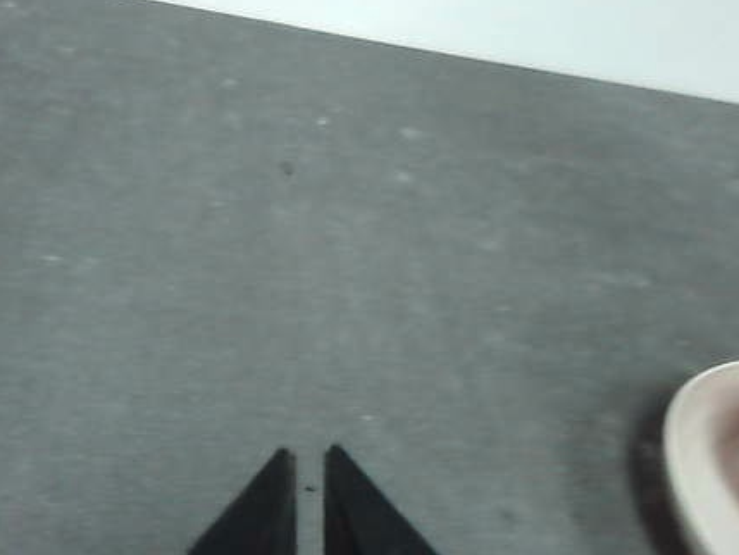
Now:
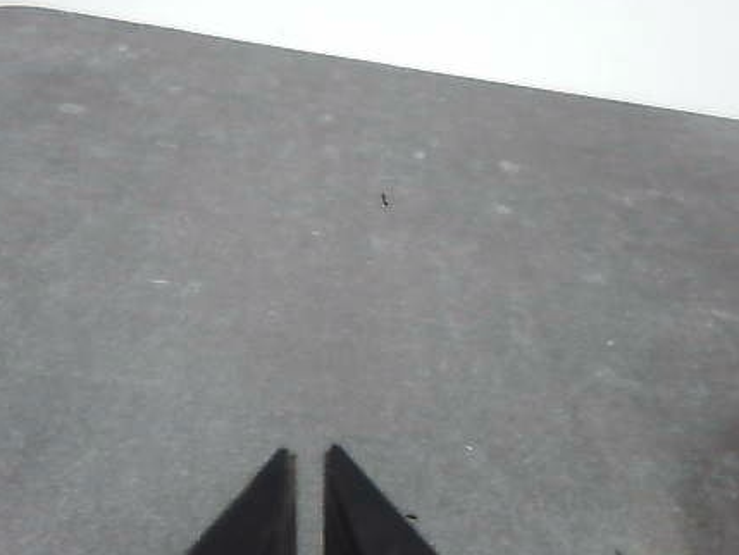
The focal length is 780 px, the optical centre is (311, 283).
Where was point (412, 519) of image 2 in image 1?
[311, 492]
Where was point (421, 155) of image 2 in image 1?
[324, 122]
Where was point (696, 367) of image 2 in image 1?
[582, 330]
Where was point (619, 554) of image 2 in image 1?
[506, 514]
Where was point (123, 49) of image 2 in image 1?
[11, 6]
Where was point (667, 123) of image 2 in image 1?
[562, 88]
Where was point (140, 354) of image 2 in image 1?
[32, 335]
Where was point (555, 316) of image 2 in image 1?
[452, 284]
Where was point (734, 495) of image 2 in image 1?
[613, 452]
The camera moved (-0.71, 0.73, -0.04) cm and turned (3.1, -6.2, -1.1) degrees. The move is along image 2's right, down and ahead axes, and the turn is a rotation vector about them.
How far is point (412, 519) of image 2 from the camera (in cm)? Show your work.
Match in image 1: (311, 492)
Lens distortion: small
With the camera's turn undone = (311, 492) rotated by (-3.1, 6.2, 1.1) degrees = (392, 540)
Disparity in y = 540 - 519 = 21 px
Pixels from centre = 540 - 283 = 257 px
Depth = (focal length * move down - pixels from centre * move ahead) / disparity = (780 * 0.73 - 257 * (-0.04)) / 21 = (569.4 - (-10.28)) / 21 = 579.68 / 21 = 27.6 cm
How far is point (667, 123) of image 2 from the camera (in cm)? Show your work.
Match in image 1: (562, 88)
Lens distortion: small
With the camera's turn undone = (562, 88) rotated by (-3.1, 6.2, 1.1) degrees = (659, 131)
Disparity in x = 659 - 667 = -8 px, too small to triangulate
Estimated depth: about 68.6 cm
